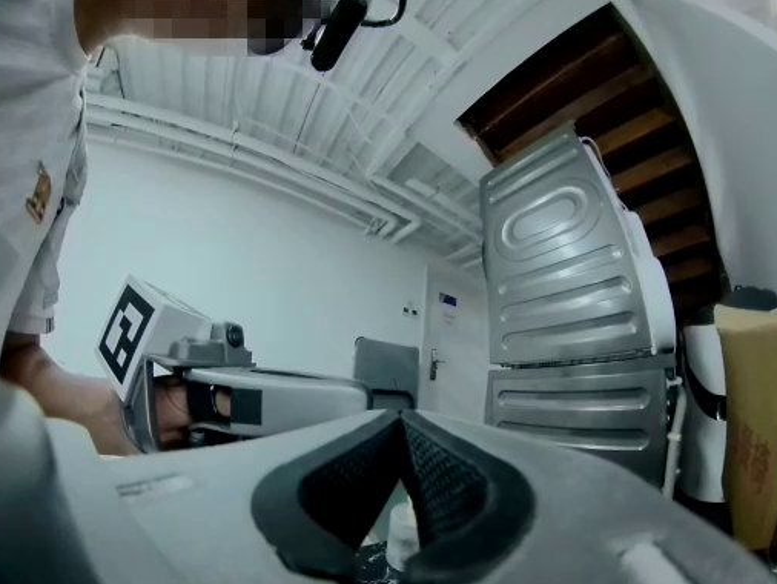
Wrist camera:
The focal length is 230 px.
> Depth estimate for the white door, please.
Around 260.0 cm.
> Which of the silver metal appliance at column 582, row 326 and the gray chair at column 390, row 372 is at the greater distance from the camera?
The gray chair.
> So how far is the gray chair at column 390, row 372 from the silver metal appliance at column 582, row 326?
Around 165.1 cm.
